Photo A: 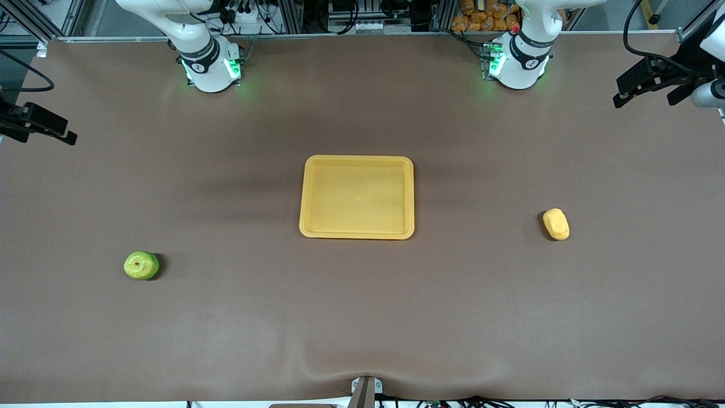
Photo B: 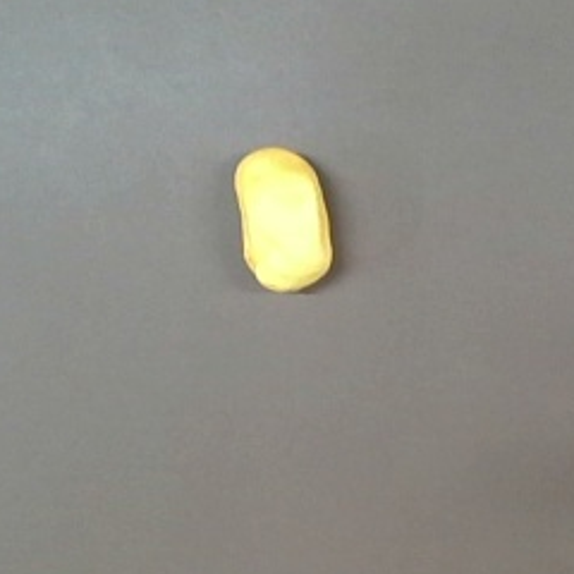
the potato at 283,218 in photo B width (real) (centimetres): 5.7
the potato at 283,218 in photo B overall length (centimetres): 9.5
